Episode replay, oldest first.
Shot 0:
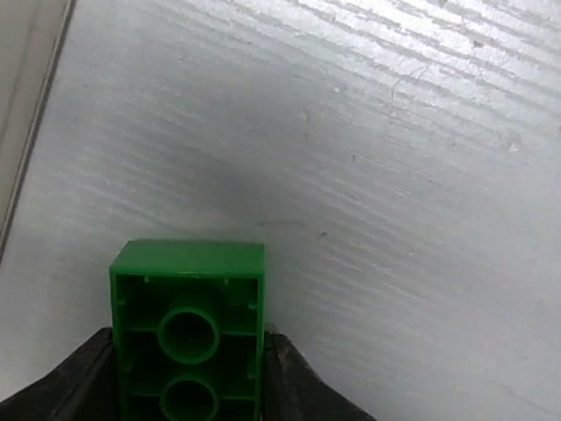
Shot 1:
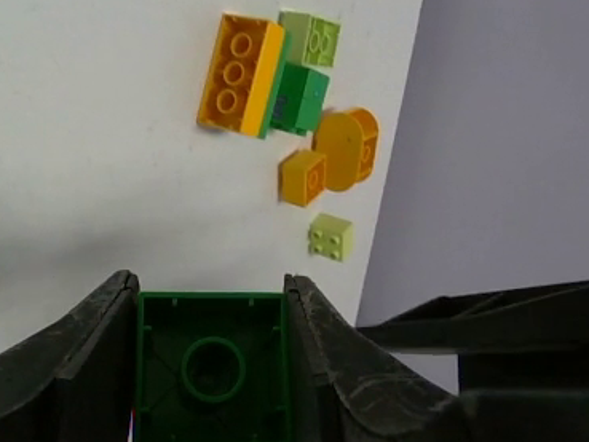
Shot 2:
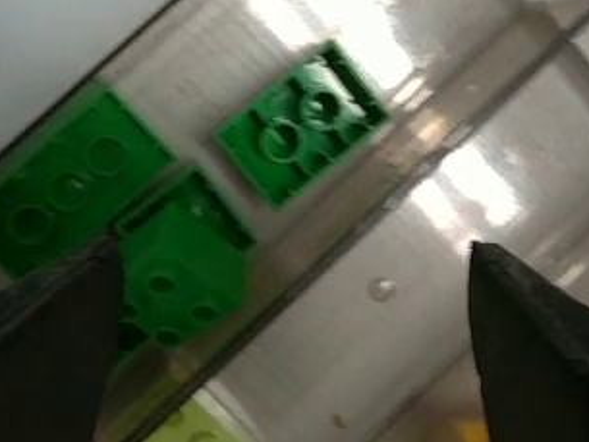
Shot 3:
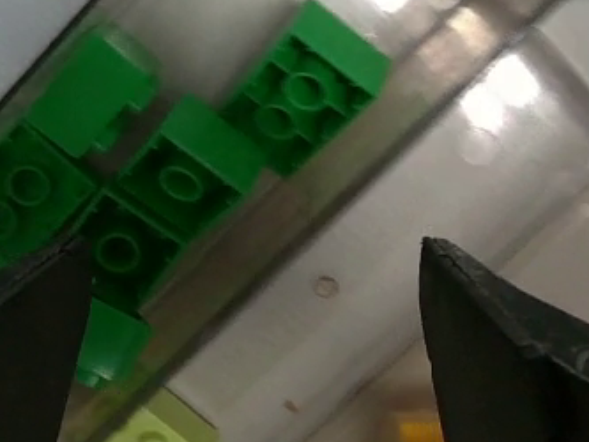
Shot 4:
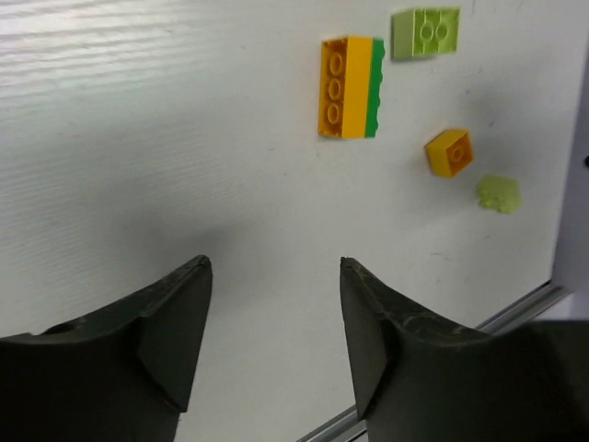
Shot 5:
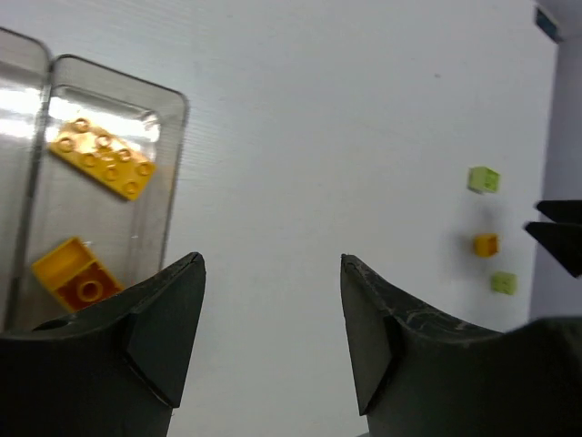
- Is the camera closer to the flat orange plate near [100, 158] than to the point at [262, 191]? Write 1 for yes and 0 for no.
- 1
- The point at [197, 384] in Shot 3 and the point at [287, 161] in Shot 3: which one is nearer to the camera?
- the point at [287, 161] in Shot 3
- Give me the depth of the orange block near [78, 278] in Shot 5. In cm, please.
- 22.5 centimetres
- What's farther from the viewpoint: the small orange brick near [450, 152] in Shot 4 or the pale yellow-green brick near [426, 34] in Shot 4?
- the small orange brick
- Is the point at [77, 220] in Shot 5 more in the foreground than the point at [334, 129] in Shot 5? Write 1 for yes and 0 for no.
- 1
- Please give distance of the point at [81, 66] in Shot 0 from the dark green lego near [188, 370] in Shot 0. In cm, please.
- 7.1 centimetres
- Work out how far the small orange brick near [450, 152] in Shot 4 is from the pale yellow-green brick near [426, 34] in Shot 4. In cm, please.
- 10.1 centimetres
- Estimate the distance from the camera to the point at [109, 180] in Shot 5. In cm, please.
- 24.8 centimetres
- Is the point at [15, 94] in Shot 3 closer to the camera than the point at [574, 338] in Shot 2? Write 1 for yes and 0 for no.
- 0
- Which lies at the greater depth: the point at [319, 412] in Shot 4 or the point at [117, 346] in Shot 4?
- the point at [319, 412] in Shot 4
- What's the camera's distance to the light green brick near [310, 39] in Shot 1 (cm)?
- 40.3 centimetres
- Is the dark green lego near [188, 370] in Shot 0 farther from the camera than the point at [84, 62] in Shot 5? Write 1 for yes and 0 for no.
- 0
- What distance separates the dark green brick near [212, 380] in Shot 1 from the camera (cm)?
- 13.9 centimetres
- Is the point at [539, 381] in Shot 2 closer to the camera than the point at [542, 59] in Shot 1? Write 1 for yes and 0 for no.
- 1
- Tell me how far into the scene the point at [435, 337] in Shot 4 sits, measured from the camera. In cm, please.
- 6.8 centimetres
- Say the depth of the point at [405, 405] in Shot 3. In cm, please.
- 27.1 centimetres
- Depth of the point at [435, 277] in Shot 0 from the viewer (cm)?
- 14.6 centimetres
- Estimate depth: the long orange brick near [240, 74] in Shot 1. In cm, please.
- 35.9 centimetres
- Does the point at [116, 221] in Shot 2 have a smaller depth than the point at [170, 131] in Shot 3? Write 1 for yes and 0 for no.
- 0
